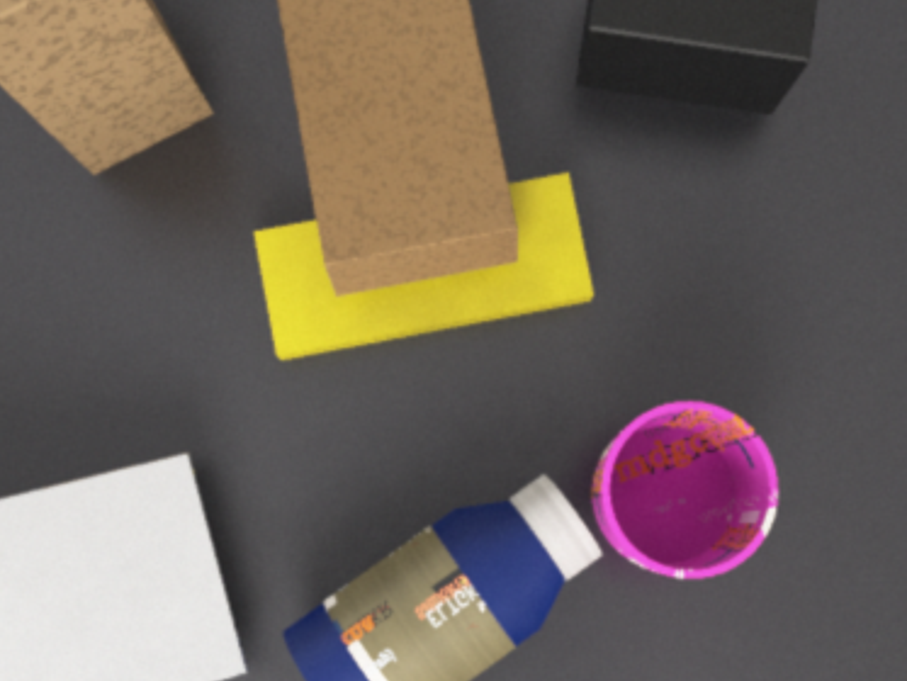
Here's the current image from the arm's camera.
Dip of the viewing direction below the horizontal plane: 82 deg
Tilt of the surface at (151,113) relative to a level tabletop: 90 deg
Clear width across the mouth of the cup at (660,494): 0.046 metres
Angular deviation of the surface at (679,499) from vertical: 90 deg
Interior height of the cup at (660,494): 0.045 metres
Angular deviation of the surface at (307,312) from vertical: 90 deg
